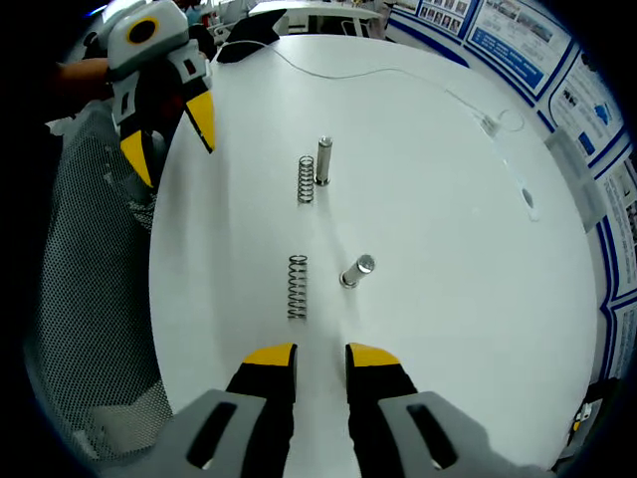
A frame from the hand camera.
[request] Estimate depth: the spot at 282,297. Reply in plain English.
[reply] The depth is 7 inches.
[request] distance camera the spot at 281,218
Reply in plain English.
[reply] 8 inches or so.
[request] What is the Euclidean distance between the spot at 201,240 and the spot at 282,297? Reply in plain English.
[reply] Looks like 4 inches.
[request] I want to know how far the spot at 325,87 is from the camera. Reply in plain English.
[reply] 11 inches, roughly.
